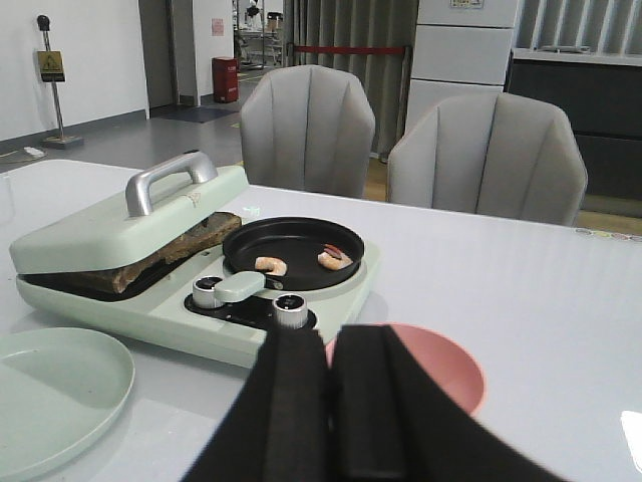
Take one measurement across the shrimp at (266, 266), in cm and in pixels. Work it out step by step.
Physical size ≈ 3.5 cm
Opposite edges: (255, 266), (286, 266)
Size in pixels = 286 − 255 = 31 px
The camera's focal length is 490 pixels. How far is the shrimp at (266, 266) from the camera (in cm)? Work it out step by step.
Distance from the camera = focal length × physical size ÷ size in pixels = 490 × 3.5 ÷ 31 = 55.3 cm
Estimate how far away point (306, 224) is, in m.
0.64
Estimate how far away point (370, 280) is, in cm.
55.5
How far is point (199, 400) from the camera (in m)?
0.44
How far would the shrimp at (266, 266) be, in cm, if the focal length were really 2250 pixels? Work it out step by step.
Distance from the camera = focal length × physical size ÷ size in pixels = 2250 × 3.5 ÷ 31 = 254.0 cm
